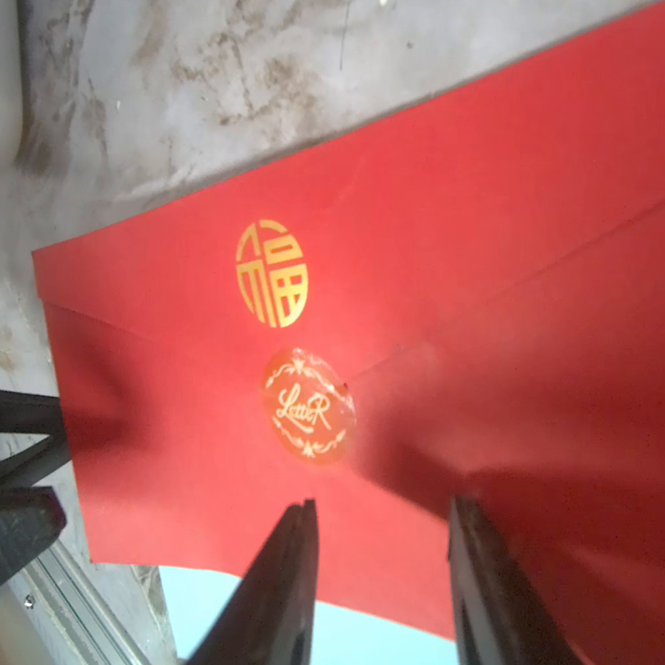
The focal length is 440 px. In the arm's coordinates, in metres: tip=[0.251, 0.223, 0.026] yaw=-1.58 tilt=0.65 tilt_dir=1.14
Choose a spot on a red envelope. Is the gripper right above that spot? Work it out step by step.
Red envelope: at (617, 290)
Spot straight below the gripper: (406, 502)
Gap right in the picture ≈ 0.038 m
Gap up in the picture ≈ 0.052 m
Picture right, in the arm's axes = (cos(yaw), sin(yaw)) = (cos(-1.58), sin(-1.58)) = (-0.009, -1.000)
Picture up, in the arm's axes = (-sin(yaw), cos(yaw)) = (1.000, -0.009)
Move = gap right × picture right + gap up × picture up = 0.038 × (-0.009, -1.000) + 0.052 × (1.000, -0.009) = (0.052, -0.038) m
Goal = tip + move = (0.251, 0.223) + (0.052, -0.038) = (0.303, 0.185) m
Distance to move = √(0.052² + (-0.038)²) = 0.064 m
Lined up (within 0.02 m)? 0.064 ≥ 0.02, so no
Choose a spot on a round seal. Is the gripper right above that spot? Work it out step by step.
Round seal: at (309, 407)
Spot straight below the gripper: (406, 502)
Gap right in the picture ≈ -0.029 m
Gap up in the picture ≈ 0.014 m
Picture right, in the arm's axes = (cos(yaw), sin(yaw)) = (cos(-1.58), sin(-1.58)) = (-0.009, -1.000)
Picture up, in the arm's axes = (-sin(yaw), cos(yaw)) = (1.000, -0.009)
Move = gap right × picture right + gap up × picture up = -0.029 × (-0.009, -1.000) + 0.014 × (1.000, -0.009) = (0.014, 0.029) m
Goal = tip + move = (0.251, 0.223) + (0.014, 0.029) = (0.265, 0.252) m
Distance to move = √(0.014² + 0.029²) = 0.032 m
Lined up (within 0.02 m)? 0.032 ≥ 0.02, so no
